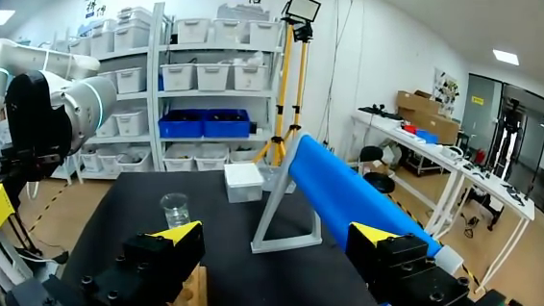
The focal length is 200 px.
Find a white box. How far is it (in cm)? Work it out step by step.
Location: (245, 181)
Endpoints: (226, 184), (263, 179)
Apparent size = √((263 − 226)² + (184 − 179)²) = 37 px
Physical size ≈ 10.7 cm
Depth = focal length × physical size / apparent size = 200 × 10.7 / 37 = 57.8 cm
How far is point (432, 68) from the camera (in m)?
2.830
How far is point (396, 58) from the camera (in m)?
2.564
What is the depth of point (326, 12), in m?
2.070
